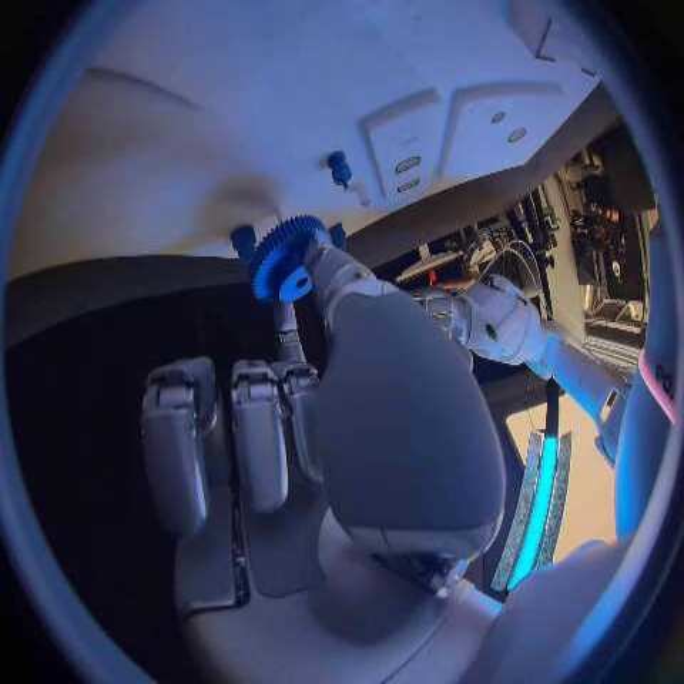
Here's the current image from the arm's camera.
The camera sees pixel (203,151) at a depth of 64 millimetres.
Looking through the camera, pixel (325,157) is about 110 millimetres away.
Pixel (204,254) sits 149 millimetres from the camera.
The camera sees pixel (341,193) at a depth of 161 millimetres.
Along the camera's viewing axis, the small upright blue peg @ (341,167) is 113 millimetres out.
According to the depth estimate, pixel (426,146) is 112 millimetres from the camera.
